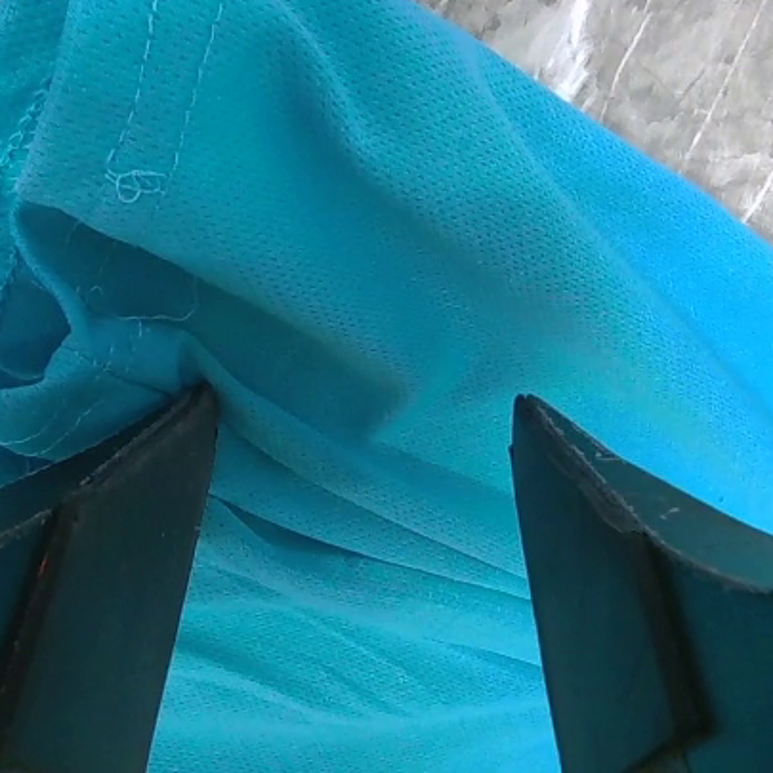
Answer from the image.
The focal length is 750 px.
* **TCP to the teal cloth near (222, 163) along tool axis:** 1.4 centimeters
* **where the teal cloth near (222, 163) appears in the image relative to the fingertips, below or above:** Above
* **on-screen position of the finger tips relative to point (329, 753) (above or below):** Above
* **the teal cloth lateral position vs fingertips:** Left by 2.1 centimeters
